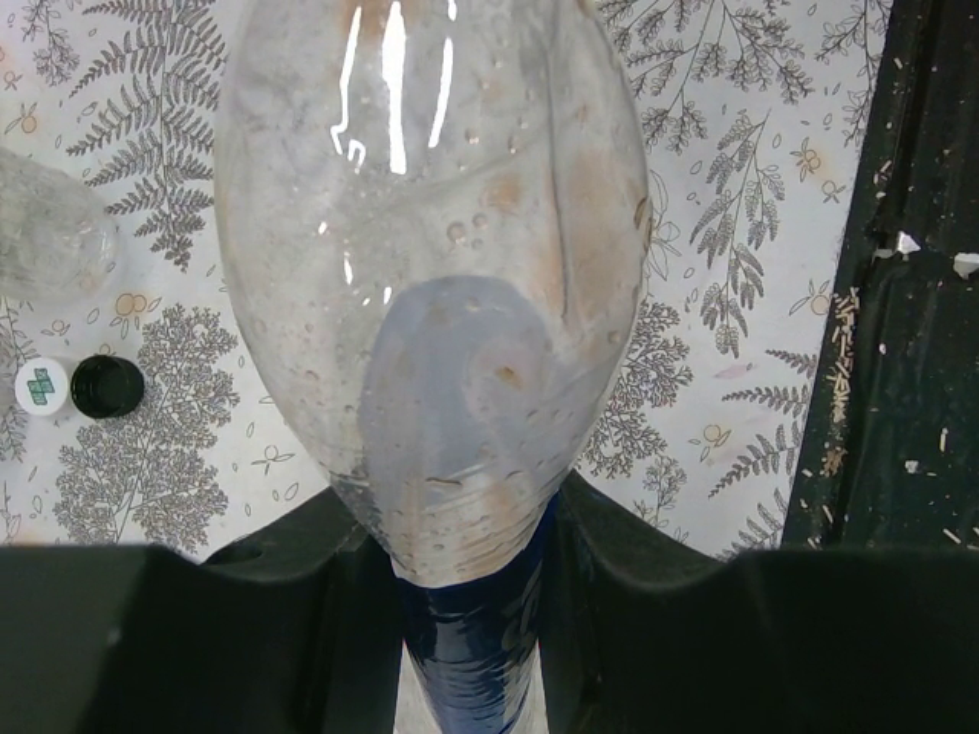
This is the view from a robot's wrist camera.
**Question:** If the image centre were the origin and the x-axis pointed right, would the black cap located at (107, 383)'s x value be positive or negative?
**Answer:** Negative

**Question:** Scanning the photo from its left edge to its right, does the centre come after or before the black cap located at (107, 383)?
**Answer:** After

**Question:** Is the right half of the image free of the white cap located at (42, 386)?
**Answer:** Yes

